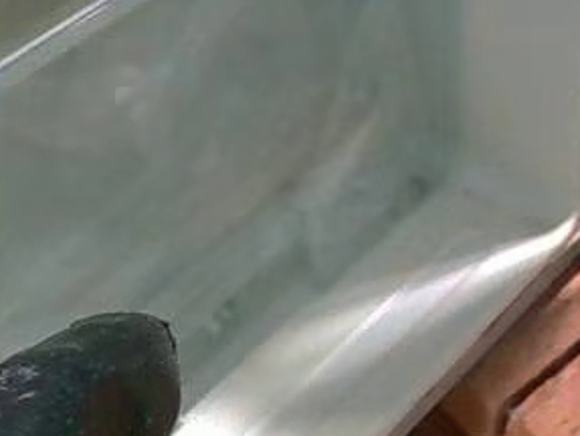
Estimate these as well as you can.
Looking at this photo, is the spot at pixel 51,412 or the spot at pixel 287,105 farther from where the picture was taken? Answer in a sentence.
The farther one is the spot at pixel 287,105.
Checking: how far is the spot at pixel 403,122 from my camera right now? Tell me briefly.
47.4 centimeters.
Taking depth into account, what's the distance between the spot at pixel 403,122 and the spot at pixel 334,279? Tell me briefly.
Roughly 9.8 centimeters in a straight line.
From this vantage point, how far off is the spot at pixel 334,279? Answer in a sentence.
The spot at pixel 334,279 sits about 47.2 centimeters away.
Please report the distance between the lens and the spot at pixel 530,25. Answer in a sentence.
Its depth is about 41.3 centimeters.
How much is the distance from the spot at pixel 530,25 to the spot at pixel 51,412? Tell me briefly.
Around 38.6 centimeters.
For this image, determine the depth of the spot at pixel 417,178. Tell me briefly.
Estimated at 50.5 centimeters.
Say the depth of the spot at pixel 518,430. Tell me briefly.
46.2 centimeters.
